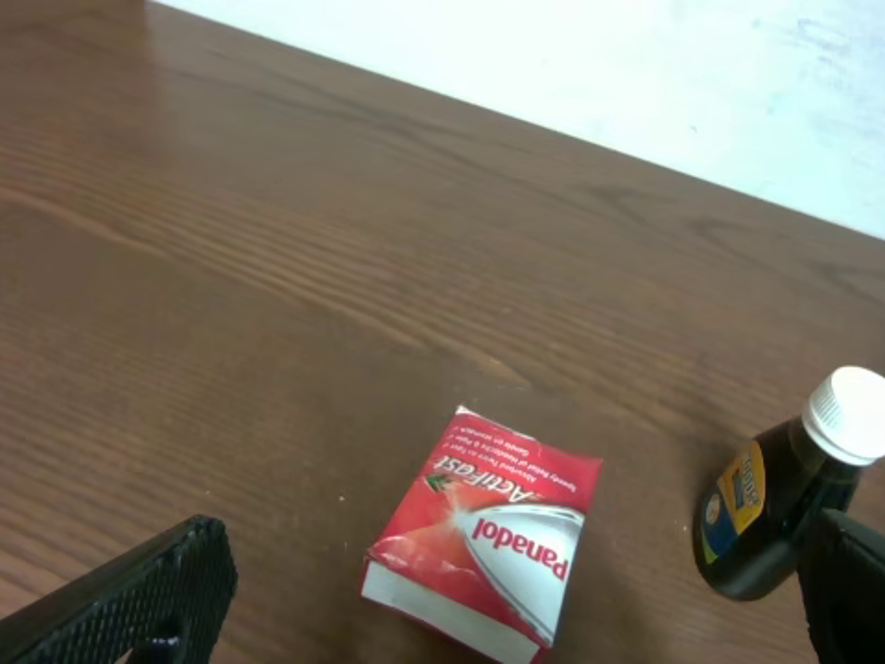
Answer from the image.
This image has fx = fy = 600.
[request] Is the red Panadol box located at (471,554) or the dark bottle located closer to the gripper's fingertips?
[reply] red Panadol box
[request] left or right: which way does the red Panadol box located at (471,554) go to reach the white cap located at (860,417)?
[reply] right
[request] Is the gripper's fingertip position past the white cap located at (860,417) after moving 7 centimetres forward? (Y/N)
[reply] N.
